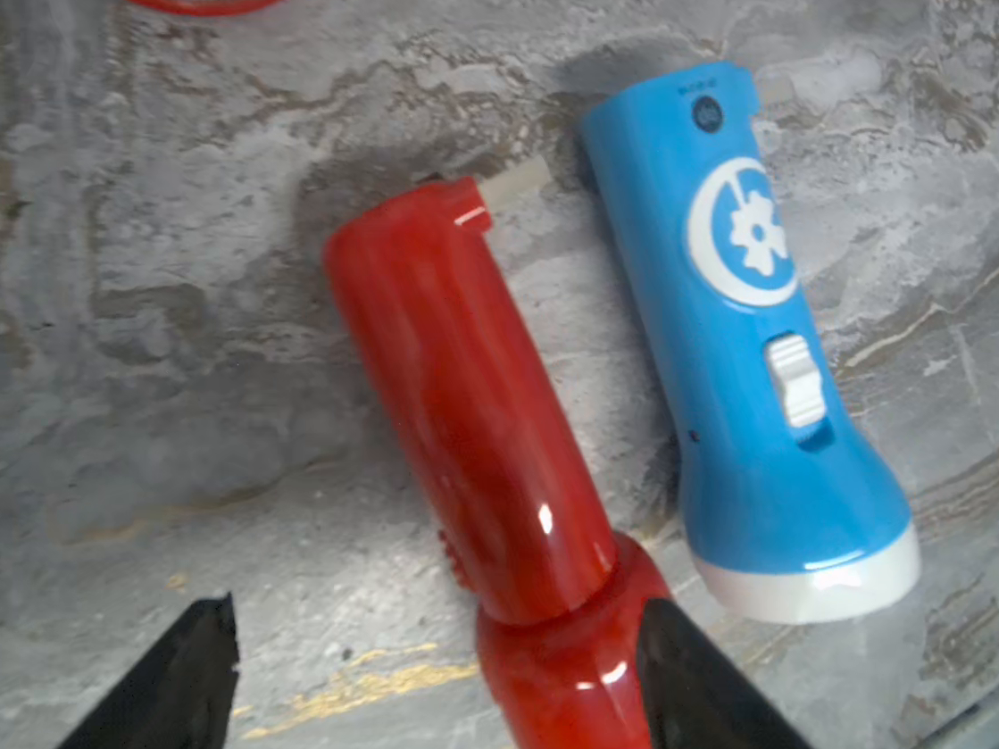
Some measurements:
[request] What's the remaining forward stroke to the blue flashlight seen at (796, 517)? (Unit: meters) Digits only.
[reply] 0.031
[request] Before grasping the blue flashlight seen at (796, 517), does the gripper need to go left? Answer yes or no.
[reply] No
